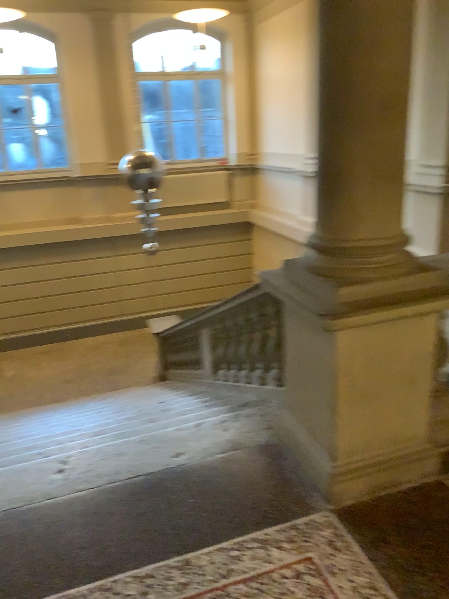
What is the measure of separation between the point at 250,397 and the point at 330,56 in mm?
2280

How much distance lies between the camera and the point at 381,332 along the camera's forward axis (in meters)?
2.07

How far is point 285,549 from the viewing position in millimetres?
1920

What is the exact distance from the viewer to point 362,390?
213cm

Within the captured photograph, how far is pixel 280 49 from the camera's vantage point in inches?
79.5

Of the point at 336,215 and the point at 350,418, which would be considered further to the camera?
the point at 350,418

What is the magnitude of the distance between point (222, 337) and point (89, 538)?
215 cm

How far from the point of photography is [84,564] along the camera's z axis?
6.20 feet

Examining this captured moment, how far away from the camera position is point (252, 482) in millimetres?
2291

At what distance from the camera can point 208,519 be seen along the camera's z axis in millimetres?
2088

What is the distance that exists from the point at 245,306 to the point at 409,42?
1.88 metres

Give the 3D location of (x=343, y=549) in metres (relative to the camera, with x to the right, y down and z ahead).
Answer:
(0.46, 0.99, 1.90)

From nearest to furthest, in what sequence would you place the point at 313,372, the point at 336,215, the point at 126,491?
the point at 336,215
the point at 313,372
the point at 126,491

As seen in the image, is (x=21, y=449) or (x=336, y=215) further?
(x=21, y=449)

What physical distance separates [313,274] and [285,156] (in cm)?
50

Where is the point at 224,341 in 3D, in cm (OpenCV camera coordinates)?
(1, 39, 397)

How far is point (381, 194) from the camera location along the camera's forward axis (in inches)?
76.7

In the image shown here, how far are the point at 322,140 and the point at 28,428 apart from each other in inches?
130

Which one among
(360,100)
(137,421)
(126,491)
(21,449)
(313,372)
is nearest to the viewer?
(360,100)

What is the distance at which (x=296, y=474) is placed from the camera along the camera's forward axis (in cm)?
227

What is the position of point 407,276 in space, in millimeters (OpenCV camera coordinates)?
(746, -68, 2016)

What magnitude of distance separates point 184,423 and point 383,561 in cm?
136
